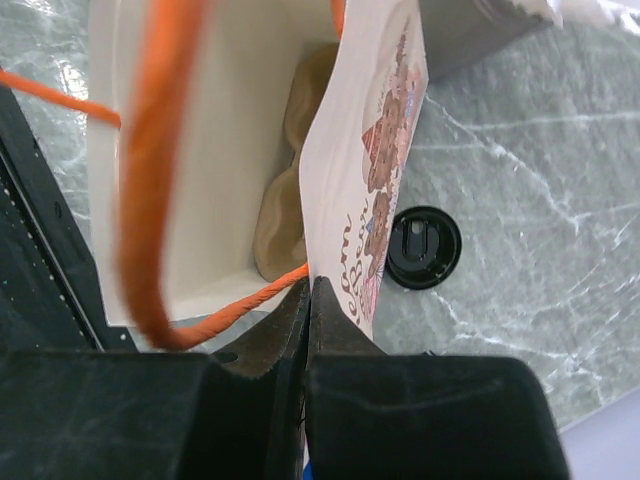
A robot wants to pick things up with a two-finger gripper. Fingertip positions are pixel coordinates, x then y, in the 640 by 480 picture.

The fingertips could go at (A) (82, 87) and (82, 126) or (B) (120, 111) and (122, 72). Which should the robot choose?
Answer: A

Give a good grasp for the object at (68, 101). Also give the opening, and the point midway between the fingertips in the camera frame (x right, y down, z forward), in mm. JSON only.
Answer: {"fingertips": [[78, 126], [81, 86]], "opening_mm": 35, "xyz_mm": [-218, -116, 343]}

